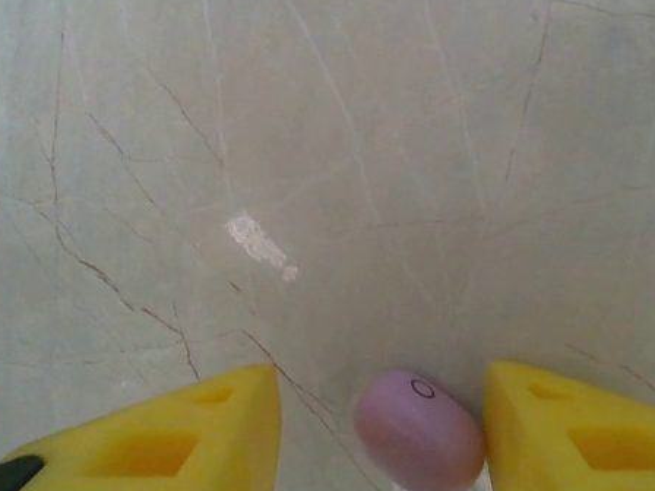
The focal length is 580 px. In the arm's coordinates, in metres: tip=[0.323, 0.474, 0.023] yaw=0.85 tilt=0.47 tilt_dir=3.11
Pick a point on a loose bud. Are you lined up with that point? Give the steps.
Loose bud: pixel (417, 436)
Spot straight below the gripper: (380, 392)
Error right in the image ~ 0.007 m
Error up in the image ~ -0.005 m
Image right, in the arm's axes = (cos(yaw), sin(yaw)) = (cos(0.85), sin(0.85)) = (0.660, 0.751)
Image up, in the arm's axes = (-sin(yaw), cos(yaw)) = (-0.751, 0.660)
Move = error right * image right + error up * image up = 0.007 * (0.660, 0.751) + (-0.005) * (-0.751, 0.660) = (0.008, 0.002) m
Target = tip + move = (0.323, 0.474) + (0.008, 0.002) = (0.331, 0.476) m
Length of the move = sqrt(0.008**2 + 0.002**2) = 0.008 m
Lined up (within 0.02 m)? 0.008 < 0.02, so yes
